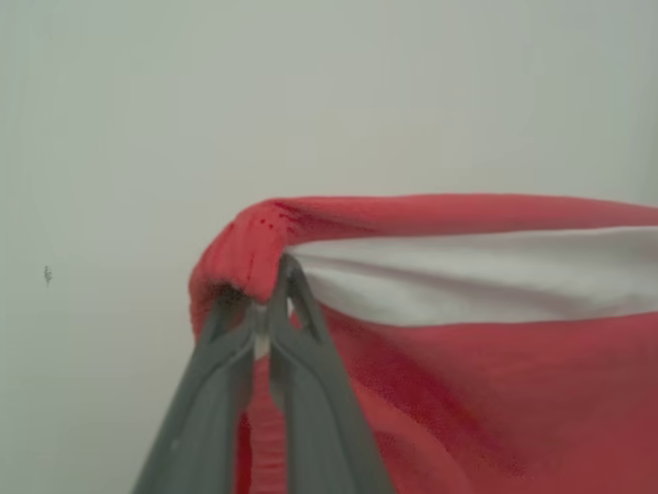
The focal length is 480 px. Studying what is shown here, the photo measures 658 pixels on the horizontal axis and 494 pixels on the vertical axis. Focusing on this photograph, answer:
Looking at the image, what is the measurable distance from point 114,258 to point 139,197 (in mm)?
41

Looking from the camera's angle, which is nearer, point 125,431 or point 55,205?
point 55,205

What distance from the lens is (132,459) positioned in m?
0.302

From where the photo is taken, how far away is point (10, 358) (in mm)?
245

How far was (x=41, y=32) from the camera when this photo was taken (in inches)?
9.63

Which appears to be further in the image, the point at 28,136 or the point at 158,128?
the point at 158,128

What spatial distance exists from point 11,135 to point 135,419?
0.639 feet

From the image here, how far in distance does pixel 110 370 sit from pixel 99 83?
0.181 m

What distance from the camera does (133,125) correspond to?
0.929ft

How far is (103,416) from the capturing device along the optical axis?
0.933 feet

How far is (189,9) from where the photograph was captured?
30.9 centimetres

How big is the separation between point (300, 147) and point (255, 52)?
7.9 centimetres

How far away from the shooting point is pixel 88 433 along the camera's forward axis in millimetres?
280

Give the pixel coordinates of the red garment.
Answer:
[507, 394]

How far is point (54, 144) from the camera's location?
0.814 feet

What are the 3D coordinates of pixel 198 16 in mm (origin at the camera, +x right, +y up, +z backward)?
(-89, 159, -313)

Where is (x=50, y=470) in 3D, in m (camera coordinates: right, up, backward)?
(-0.176, -0.142, -0.269)
